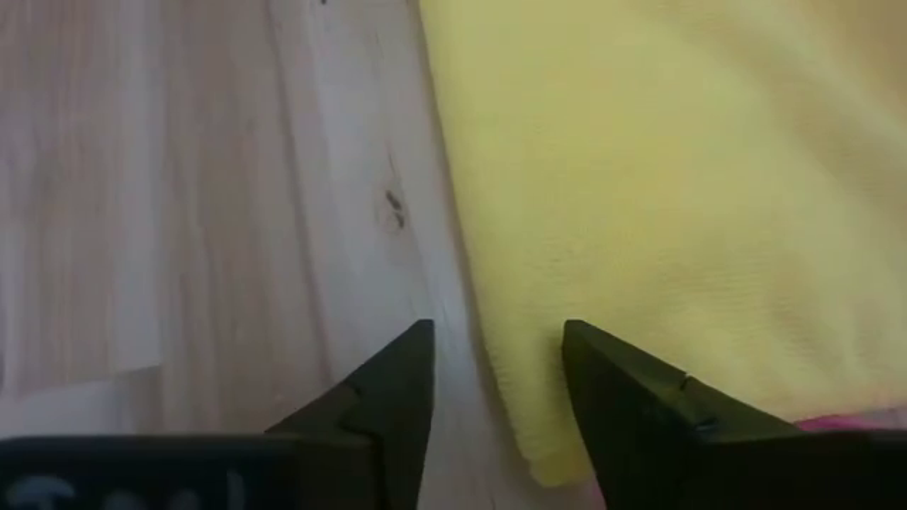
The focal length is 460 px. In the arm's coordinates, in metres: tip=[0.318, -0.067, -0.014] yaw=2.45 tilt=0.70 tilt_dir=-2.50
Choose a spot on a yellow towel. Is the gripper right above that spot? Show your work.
Yellow towel: at (675, 140)
Where the gripper would land: (499, 335)
Gap right in the picture: about 0.054 m
Gap up in the picture: about 0.058 m
Picture right, in the arm's axes = (cos(yaw), sin(yaw)) = (cos(2.45), sin(2.45)) = (-0.770, 0.638)
Picture up, in the arm's axes = (-sin(yaw), cos(yaw)) = (-0.638, -0.770)
Move = gap right * picture right + gap up * picture up = 0.054 * (-0.770, 0.638) + 0.058 * (-0.638, -0.770) = (-0.079, -0.010) m
Goal = tip + move = (0.318, -0.067) + (-0.079, -0.010) = (0.239, -0.077) m
Distance to move = sqrt((-0.079)^2 + (-0.010)^2) = 0.080 m
Lined up (within 0.02 m)? 0.080 >= 0.02, so no
